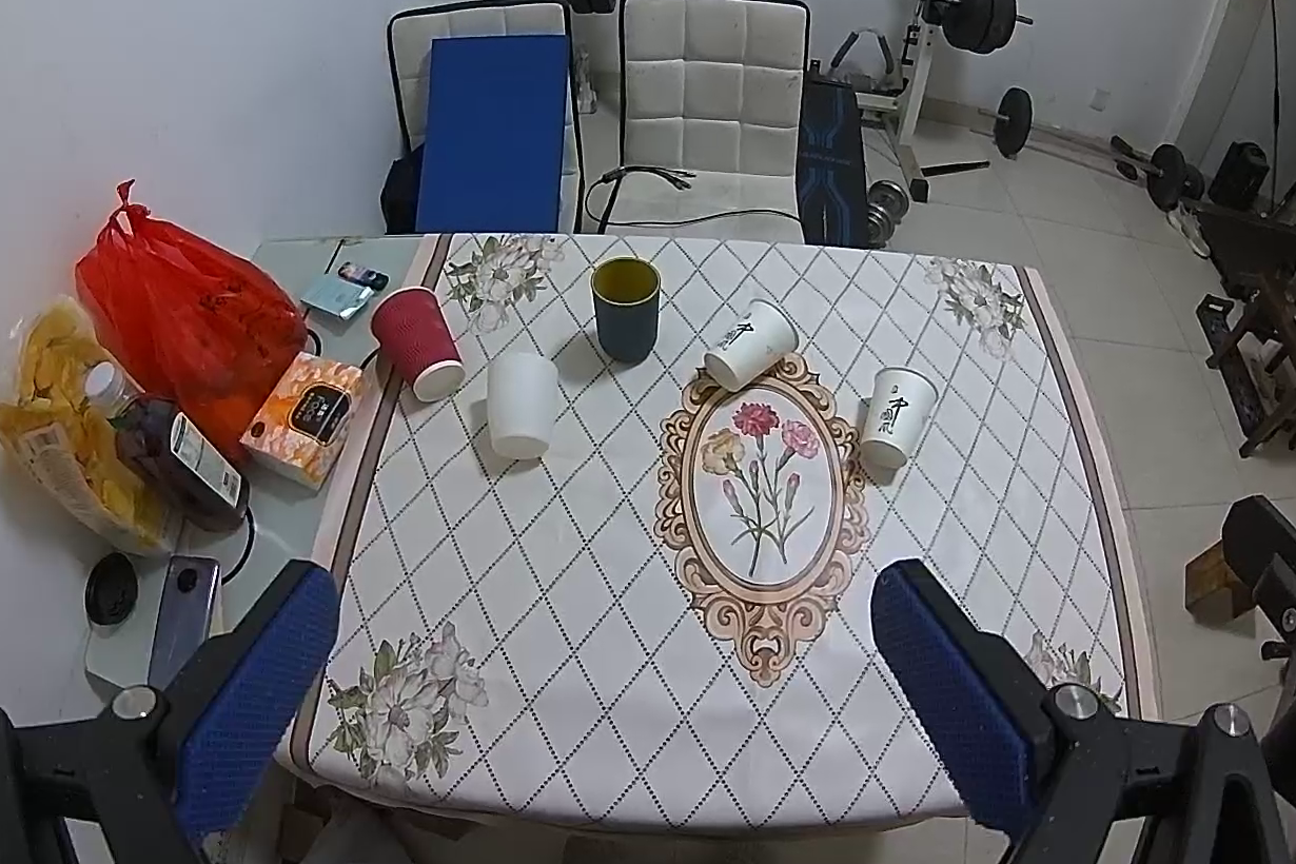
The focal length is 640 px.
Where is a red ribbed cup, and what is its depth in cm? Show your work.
Position in the image: (418, 342)
Edges: (395, 292), (439, 400)
Apparent span = √((439 - 395)² + (400 - 292)²) = 117 px
Real span ≈ 13.3 cm
Distance = focal length × real span / apparent span = 640 × 13.3 / 117 = 72.8 cm
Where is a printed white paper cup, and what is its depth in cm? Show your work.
Position in the image: (750, 342)
Edges: (718, 385), (784, 315)
Apparent span = √((784 - 718)² + (385 - 315)²) = 96 px
Real span ≈ 10.7 cm
Distance = focal length × real span / apparent span = 640 × 10.7 / 96 = 71.3 cm
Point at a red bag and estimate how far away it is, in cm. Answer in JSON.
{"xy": [188, 311], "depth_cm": 58.6}
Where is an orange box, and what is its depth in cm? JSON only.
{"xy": [309, 418], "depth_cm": 63.4}
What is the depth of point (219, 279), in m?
0.617
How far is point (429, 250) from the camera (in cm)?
86.3
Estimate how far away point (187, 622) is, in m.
0.528
